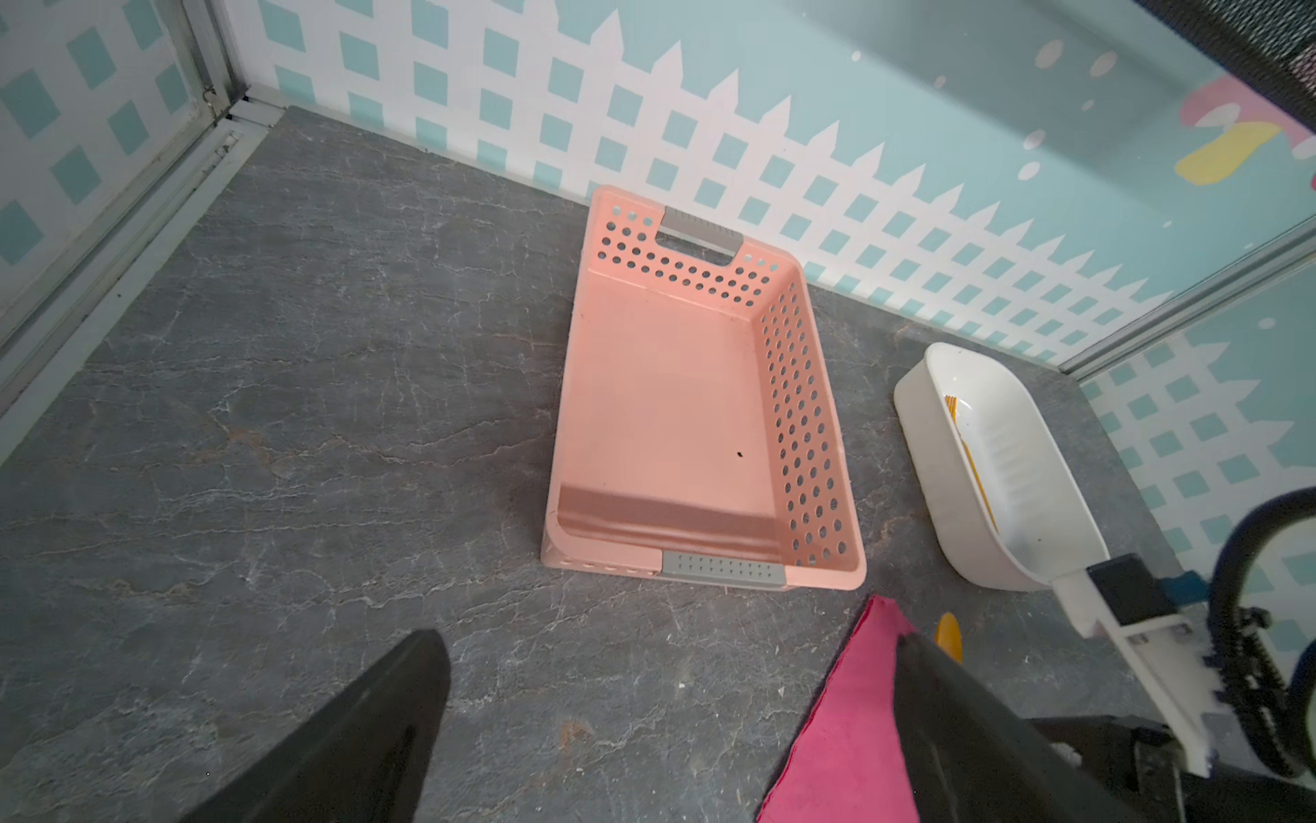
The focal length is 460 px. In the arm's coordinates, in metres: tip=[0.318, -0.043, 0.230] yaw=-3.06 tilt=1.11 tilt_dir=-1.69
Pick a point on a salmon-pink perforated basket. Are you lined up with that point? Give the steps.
Salmon-pink perforated basket: pixel (701, 481)
Where the gripper would land if it went straight down: (518, 714)
Gap right in the image ≈ 0.122 m
Gap up in the image ≈ 0.153 m
Image right, in the arm's axes = (cos(yaw), sin(yaw)) = (cos(-3.06), sin(-3.06)) = (-0.997, -0.082)
Image up, in the arm's axes = (-sin(yaw), cos(yaw)) = (0.082, -0.997)
Move = gap right * image right + gap up * image up = 0.122 * (-0.997, -0.082) + 0.153 * (0.082, -0.997) = (-0.109, -0.163) m
New position = tip + move = (0.318, -0.043) + (-0.109, -0.163) = (0.209, -0.206) m
Length of the move = sqrt((-0.109)^2 + (-0.163)^2) = 0.196 m
Lined up (within 0.02 m)? 0.196 >= 0.02, so no
